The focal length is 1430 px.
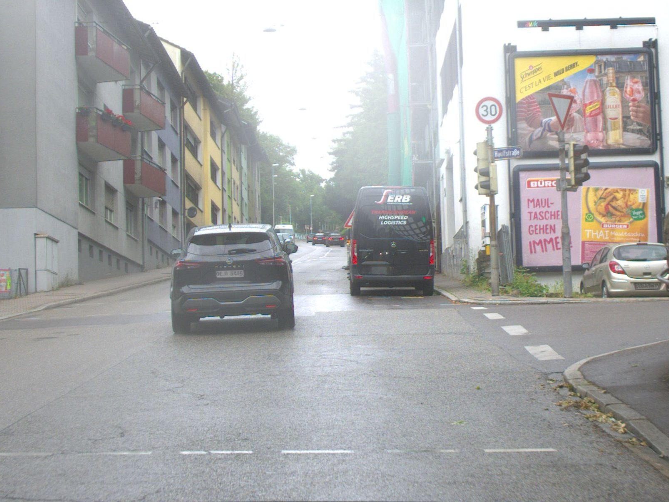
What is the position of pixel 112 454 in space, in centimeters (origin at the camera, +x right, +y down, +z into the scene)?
(-157, 142, 1009)

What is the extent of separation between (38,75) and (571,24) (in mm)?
14759

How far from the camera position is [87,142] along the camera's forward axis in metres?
45.5

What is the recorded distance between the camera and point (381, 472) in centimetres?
919

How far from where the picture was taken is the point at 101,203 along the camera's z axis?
4919cm

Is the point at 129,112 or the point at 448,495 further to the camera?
the point at 129,112

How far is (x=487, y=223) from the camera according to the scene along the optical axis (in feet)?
125

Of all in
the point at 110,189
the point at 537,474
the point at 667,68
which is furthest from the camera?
the point at 110,189

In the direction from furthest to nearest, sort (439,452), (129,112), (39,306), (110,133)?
(129,112)
(110,133)
(39,306)
(439,452)

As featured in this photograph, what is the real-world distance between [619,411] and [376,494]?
4.10m

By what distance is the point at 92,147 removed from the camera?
153 feet

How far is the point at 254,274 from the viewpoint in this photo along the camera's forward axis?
20.3m

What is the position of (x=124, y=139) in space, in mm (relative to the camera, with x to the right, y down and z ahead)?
(-6988, -3678, 47529)

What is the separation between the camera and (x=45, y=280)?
39605 millimetres

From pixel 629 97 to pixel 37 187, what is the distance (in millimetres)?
16358

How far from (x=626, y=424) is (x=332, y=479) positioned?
3352 millimetres

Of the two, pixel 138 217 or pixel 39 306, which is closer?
pixel 39 306

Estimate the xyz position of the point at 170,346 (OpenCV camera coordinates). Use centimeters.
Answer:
(-224, 129, 1954)

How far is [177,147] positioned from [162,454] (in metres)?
60.9

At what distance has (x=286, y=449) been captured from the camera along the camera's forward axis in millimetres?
10136

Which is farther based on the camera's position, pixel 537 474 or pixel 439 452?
pixel 439 452

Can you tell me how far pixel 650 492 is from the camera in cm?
844

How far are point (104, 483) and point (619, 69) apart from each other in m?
31.5
